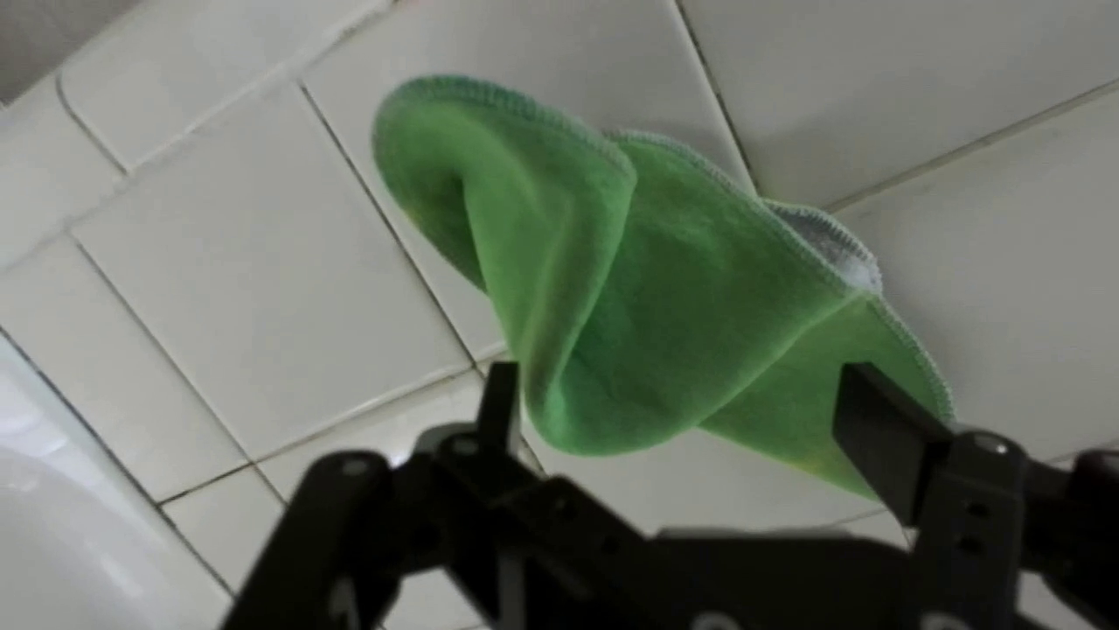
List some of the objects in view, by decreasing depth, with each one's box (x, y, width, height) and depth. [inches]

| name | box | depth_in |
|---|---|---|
| white sink | [0, 337, 229, 293] | 11.9 |
| green cloth | [373, 76, 580, 418] | 6.9 |

